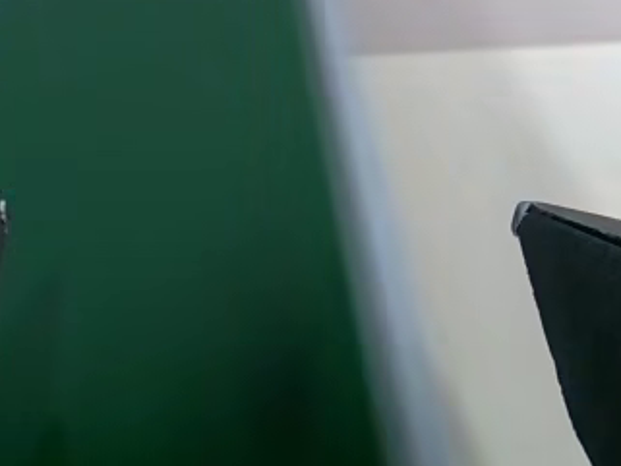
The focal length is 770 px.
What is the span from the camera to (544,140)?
0.831ft

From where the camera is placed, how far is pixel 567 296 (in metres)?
0.10

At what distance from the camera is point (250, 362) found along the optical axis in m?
0.12

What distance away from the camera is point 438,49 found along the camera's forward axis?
0.28 metres

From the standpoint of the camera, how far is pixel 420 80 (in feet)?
0.88

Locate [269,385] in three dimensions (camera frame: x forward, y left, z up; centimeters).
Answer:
(11.4, 0.6, -2.2)

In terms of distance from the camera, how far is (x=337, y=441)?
0.366 feet

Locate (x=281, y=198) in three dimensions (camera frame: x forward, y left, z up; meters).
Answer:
(0.139, 0.006, 0.007)

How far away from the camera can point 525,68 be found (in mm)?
275

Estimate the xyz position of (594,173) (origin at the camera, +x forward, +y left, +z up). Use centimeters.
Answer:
(24.5, -8.5, 1.9)

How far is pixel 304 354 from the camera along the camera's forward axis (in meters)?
0.12

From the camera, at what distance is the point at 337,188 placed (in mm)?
149
